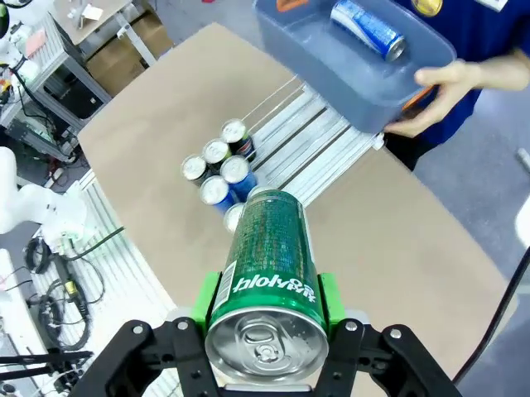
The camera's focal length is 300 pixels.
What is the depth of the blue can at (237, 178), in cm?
53.1
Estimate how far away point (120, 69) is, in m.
1.698
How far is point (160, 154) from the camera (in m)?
0.741
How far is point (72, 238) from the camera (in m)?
0.838
